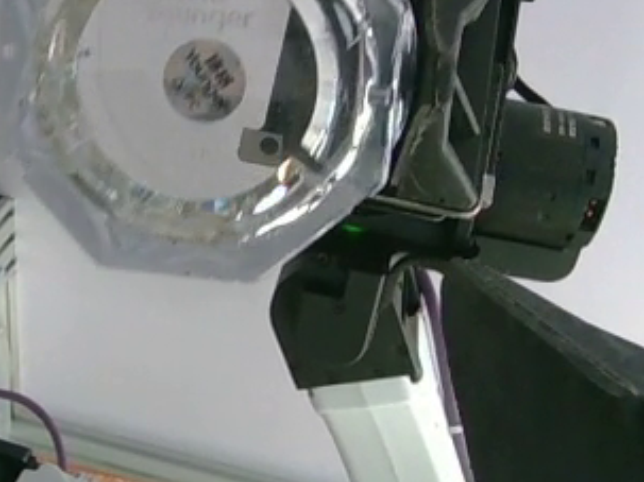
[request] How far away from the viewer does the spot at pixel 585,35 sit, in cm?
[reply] approximately 61.9 centimetres
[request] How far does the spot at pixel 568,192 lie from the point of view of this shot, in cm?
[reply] approximately 33.3 centimetres
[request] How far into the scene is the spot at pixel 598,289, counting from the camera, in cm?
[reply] approximately 72.1 centimetres
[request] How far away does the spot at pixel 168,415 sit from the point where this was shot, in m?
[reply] approximately 0.898 metres
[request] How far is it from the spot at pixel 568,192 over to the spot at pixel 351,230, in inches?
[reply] approximately 3.5 inches
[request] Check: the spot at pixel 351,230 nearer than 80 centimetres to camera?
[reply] yes
